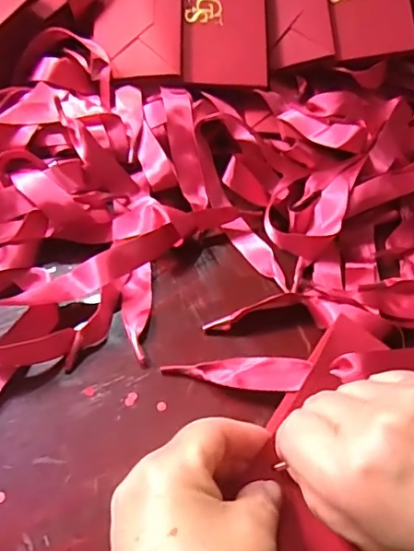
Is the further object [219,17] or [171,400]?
[219,17]

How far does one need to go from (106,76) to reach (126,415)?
263mm

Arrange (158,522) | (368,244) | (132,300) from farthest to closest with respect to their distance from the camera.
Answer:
(368,244) > (132,300) > (158,522)

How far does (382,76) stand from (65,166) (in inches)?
11.01

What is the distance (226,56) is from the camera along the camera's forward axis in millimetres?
443

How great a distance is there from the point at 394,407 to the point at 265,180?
0.852 ft

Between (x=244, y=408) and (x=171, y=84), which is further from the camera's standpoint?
(x=171, y=84)

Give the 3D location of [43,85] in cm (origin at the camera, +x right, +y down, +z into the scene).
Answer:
(-12.4, -14.5, 41.8)

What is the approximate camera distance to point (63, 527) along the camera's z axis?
277 mm

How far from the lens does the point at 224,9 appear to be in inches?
18.03

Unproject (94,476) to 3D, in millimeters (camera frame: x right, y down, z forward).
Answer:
(-61, 110, 294)

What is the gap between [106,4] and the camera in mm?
453

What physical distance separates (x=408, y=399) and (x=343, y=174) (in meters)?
0.223

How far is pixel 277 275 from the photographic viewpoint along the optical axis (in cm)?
37.9

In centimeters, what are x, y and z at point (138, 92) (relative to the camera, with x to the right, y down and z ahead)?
(-5.4, -14.5, 43.1)

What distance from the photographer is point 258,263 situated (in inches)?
15.22

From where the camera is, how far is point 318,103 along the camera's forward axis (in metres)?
0.433

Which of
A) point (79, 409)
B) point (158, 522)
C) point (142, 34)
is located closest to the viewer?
point (158, 522)

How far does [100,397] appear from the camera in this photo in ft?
1.047

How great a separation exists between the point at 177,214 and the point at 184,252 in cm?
3.2

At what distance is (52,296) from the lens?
1.114ft

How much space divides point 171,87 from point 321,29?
0.474ft

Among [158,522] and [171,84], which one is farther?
[171,84]
